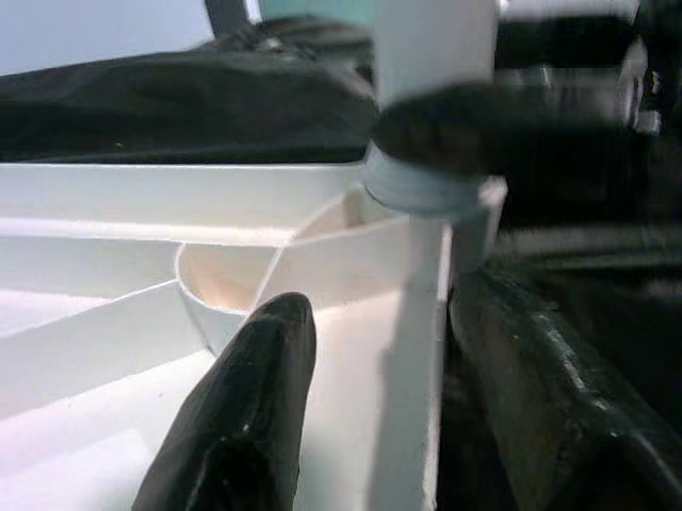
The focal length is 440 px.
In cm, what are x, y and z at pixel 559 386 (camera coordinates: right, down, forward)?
(3.0, 1.8, 6.1)

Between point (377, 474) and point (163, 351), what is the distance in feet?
0.317

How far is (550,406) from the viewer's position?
6.1cm

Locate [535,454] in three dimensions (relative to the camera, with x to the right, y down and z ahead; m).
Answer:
(0.028, 0.030, 0.065)

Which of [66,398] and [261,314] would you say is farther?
[66,398]

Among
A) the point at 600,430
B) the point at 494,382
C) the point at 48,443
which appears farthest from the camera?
the point at 48,443

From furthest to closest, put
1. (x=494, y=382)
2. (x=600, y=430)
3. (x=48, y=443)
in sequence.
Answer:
(x=48, y=443), (x=494, y=382), (x=600, y=430)

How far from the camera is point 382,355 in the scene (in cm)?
15.8

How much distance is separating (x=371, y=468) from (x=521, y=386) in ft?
0.224

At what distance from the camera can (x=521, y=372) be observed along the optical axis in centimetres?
6.8

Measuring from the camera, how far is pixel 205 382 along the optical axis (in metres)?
0.070

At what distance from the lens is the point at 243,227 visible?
0.213 metres

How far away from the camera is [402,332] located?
0.542ft

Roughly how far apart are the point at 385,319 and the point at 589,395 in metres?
0.116

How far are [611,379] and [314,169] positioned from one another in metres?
0.145

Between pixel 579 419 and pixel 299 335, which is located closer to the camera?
pixel 579 419

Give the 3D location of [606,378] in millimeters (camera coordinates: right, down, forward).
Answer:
(37, 17, 61)

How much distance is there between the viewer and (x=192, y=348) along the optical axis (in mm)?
173

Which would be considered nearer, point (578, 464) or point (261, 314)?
point (578, 464)

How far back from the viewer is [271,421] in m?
0.063

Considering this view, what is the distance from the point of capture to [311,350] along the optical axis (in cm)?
9.3

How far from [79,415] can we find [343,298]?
0.350 ft
